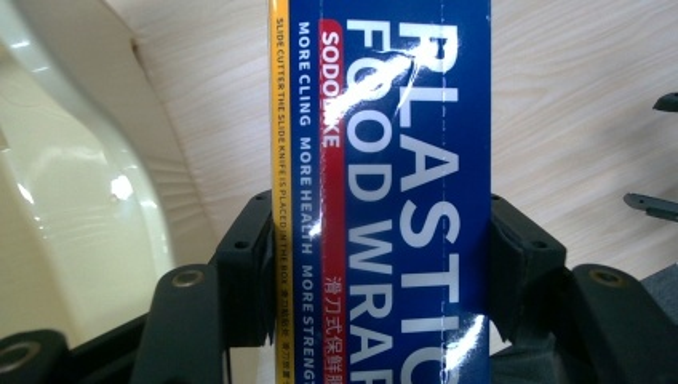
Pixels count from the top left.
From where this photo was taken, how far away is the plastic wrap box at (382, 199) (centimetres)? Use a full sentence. Along the camera's viewing axis, the plastic wrap box at (382, 199) is 8.4 centimetres out.
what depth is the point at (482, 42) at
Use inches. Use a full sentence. In camera coordinates, the point at (482, 42) has a depth of 3.3 inches.
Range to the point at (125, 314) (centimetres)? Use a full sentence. Along the camera's viewing axis, the point at (125, 314) is 31.5 centimetres out.
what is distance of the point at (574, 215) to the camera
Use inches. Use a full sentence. The distance between the lens and the point at (574, 215) is 14.7 inches.
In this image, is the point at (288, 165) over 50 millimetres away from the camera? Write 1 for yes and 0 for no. 1
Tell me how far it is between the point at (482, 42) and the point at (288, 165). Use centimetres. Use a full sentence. The point at (482, 42) and the point at (288, 165) are 5.6 centimetres apart.
